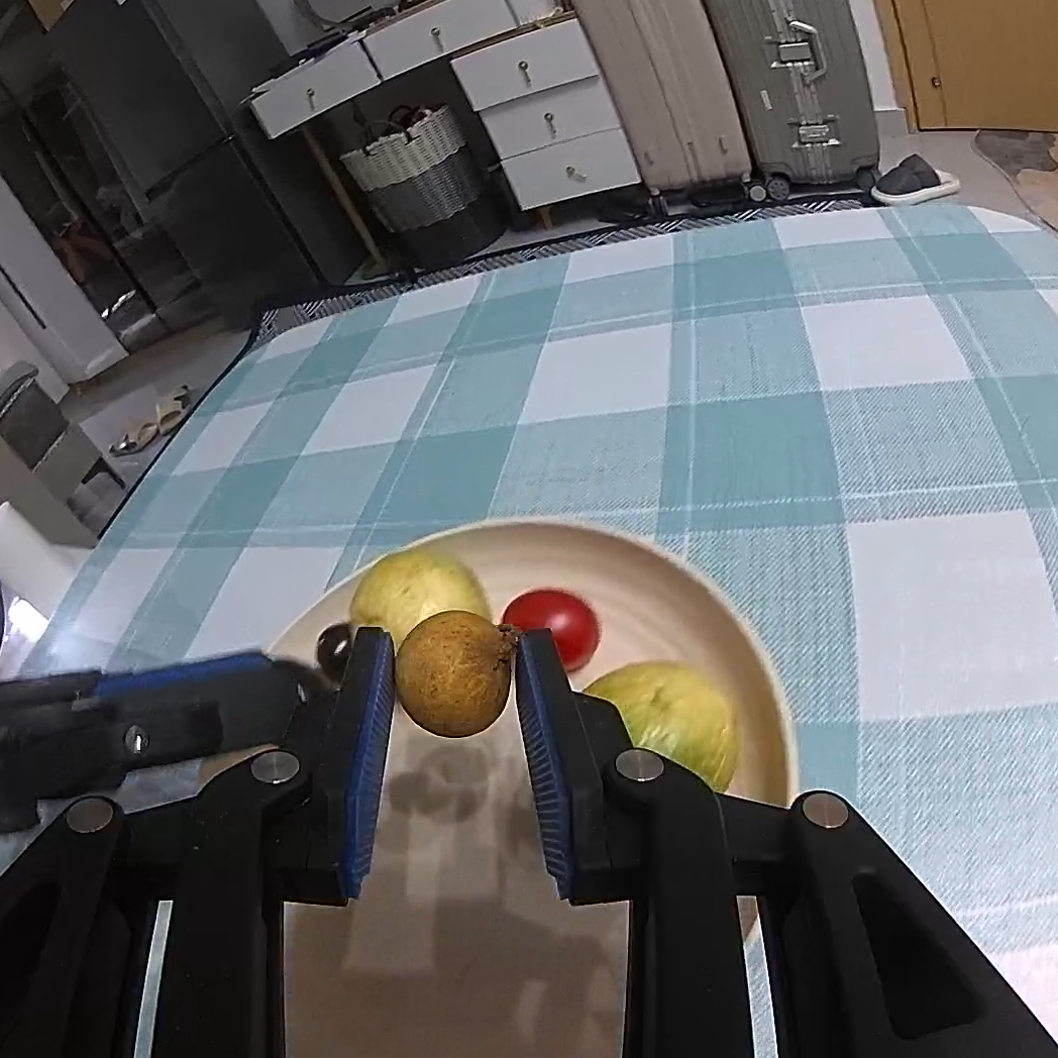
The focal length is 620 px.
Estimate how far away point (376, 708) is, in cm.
9.0
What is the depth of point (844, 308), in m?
0.27
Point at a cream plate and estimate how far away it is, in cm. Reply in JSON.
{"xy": [459, 986], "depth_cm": 13.7}
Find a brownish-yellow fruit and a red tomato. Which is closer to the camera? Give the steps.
Brownish-yellow fruit: pixel (453, 663), depth ≈ 11.6 cm
Red tomato: pixel (543, 609), depth ≈ 19.0 cm
Depths: 11.6 < 19.0
Closer to the camera: brownish-yellow fruit
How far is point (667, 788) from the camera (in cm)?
6.8
